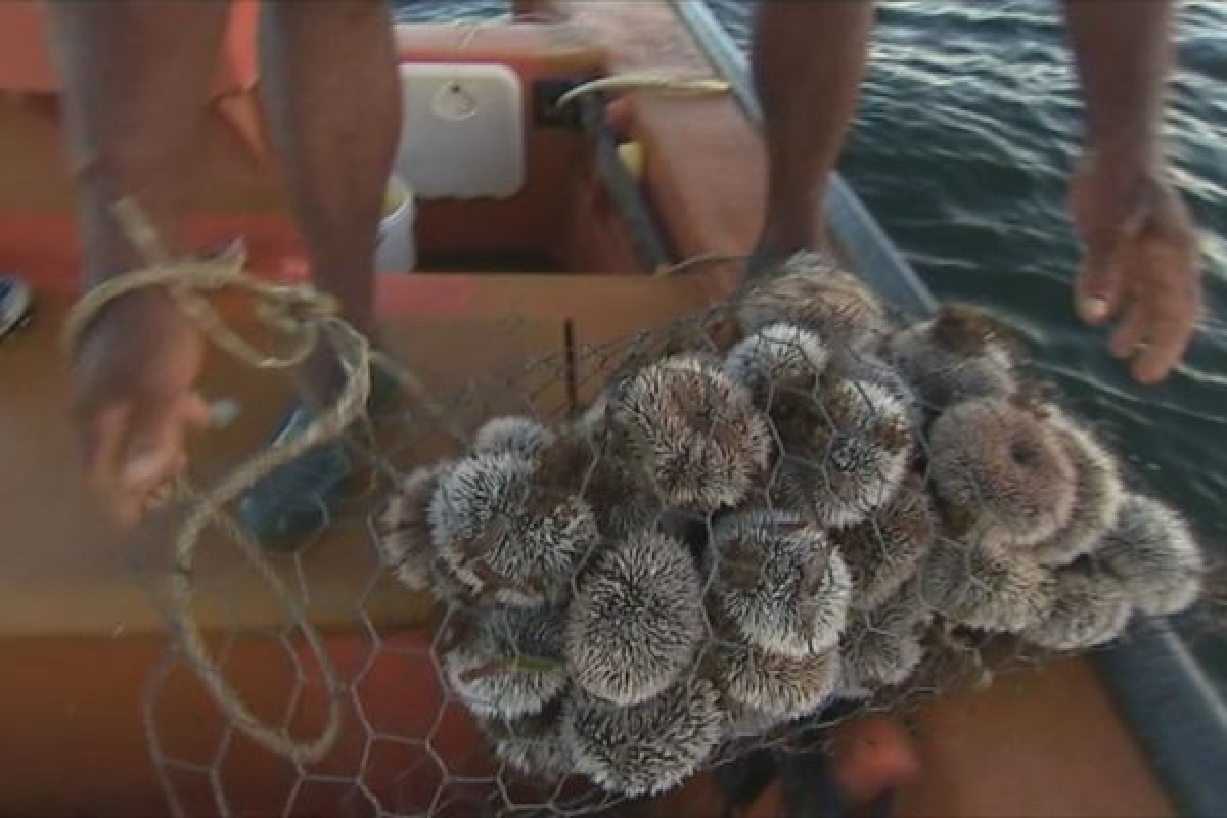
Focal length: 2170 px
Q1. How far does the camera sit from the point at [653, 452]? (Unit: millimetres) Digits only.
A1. 1513

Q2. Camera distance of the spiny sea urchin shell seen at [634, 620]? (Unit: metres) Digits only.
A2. 1.461

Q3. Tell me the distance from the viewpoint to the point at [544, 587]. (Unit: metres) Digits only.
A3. 1.492

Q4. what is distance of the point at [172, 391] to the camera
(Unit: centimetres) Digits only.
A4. 140.7

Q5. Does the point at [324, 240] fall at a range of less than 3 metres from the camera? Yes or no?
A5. yes

